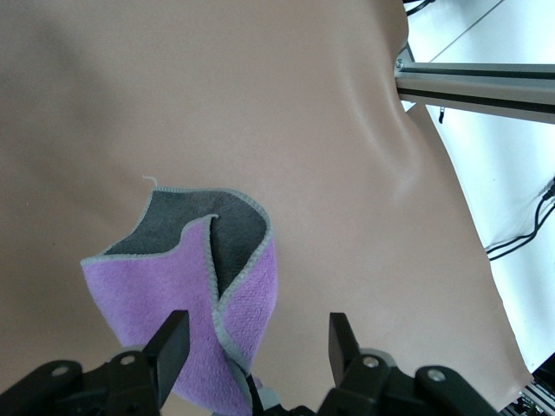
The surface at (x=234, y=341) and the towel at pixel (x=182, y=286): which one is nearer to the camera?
surface at (x=234, y=341)
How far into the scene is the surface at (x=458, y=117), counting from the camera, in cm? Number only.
55.6
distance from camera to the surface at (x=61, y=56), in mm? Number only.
324
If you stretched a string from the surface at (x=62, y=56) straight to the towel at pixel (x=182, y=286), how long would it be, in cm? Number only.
28.8
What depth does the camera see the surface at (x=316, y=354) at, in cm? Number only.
63.4
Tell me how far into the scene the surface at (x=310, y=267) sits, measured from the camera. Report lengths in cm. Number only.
54.8
